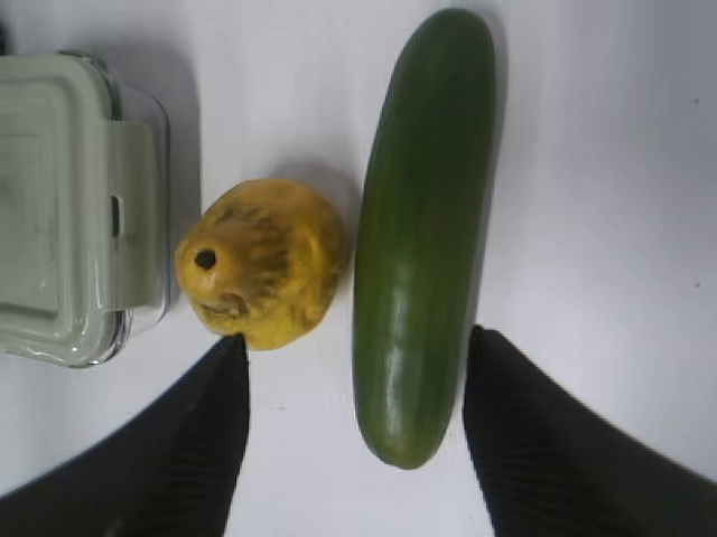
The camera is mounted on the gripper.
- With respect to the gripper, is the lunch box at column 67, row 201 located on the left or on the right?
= left
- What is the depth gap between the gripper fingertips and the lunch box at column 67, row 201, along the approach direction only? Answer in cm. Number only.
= 13.0
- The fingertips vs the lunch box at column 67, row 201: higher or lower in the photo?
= lower
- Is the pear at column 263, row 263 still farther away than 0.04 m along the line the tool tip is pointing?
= yes
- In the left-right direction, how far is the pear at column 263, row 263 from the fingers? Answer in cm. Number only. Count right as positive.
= -3.1
